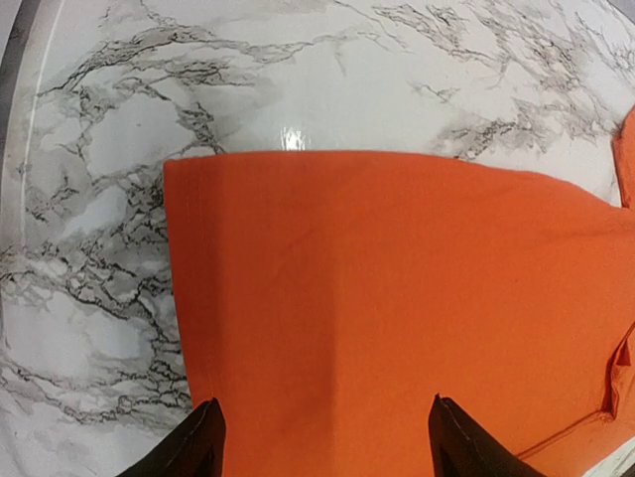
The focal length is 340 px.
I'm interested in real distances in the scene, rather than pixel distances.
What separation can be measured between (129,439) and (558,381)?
31.9 cm

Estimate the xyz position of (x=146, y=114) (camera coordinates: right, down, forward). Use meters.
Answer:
(-0.090, -0.066, 0.144)

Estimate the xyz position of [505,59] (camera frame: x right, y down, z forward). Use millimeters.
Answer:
(133, -136, 195)

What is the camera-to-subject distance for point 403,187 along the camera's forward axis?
176 millimetres

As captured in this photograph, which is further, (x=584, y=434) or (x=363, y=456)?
(x=584, y=434)

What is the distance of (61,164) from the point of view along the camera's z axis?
5.28 inches

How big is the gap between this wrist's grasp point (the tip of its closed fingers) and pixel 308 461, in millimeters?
108

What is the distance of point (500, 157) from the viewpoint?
0.639ft

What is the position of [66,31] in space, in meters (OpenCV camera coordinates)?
(-0.149, -0.124, 0.127)

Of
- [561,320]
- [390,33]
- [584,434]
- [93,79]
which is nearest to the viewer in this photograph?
[93,79]

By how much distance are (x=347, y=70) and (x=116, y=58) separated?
129 millimetres

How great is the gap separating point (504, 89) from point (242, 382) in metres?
0.25

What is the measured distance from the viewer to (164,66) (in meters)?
0.14

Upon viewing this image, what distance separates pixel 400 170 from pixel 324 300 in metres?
0.08

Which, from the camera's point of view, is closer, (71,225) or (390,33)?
(71,225)

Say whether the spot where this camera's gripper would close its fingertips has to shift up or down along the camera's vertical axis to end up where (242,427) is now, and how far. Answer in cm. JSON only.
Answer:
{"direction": "down", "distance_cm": 4.7}

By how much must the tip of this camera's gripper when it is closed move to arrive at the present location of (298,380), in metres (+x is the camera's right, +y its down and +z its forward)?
(-0.015, 0.018, 0.074)

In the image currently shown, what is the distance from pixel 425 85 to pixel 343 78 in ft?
0.17

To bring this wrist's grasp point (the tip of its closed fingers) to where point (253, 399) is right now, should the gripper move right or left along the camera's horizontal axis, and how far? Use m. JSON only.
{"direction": "left", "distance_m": 0.038}

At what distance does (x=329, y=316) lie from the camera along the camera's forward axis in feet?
0.56

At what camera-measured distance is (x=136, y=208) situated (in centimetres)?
14.6

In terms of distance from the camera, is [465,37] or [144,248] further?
[465,37]

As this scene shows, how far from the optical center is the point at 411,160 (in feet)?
0.58

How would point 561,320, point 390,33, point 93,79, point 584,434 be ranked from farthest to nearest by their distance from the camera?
point 584,434 > point 561,320 > point 390,33 > point 93,79

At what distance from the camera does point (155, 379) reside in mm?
151

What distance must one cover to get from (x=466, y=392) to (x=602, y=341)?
0.587 feet

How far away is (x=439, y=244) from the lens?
0.601ft
